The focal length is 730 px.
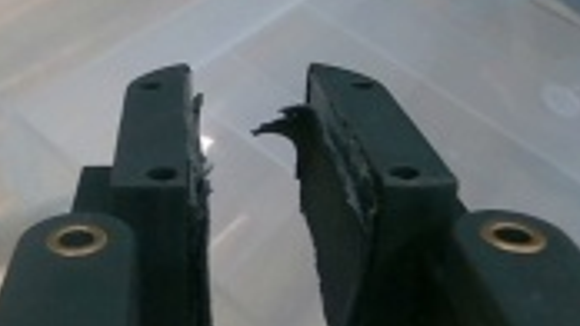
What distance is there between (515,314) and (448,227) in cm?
1.9

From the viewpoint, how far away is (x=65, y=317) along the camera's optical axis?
6.4 centimetres

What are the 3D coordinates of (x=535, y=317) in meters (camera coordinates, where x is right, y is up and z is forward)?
(0.021, -0.014, 0.068)

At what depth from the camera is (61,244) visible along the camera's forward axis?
76 mm

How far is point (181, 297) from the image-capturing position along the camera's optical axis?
8.6 centimetres

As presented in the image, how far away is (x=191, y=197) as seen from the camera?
0.281 ft

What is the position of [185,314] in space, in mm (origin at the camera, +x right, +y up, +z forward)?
(-13, -18, 87)

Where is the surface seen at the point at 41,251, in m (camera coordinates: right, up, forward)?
(-0.026, -0.009, 0.073)

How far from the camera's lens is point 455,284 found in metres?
0.080

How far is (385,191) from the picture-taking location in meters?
0.084

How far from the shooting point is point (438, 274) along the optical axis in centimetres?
8.6

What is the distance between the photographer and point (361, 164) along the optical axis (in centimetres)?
9.2

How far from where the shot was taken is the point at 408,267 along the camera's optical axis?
0.088m
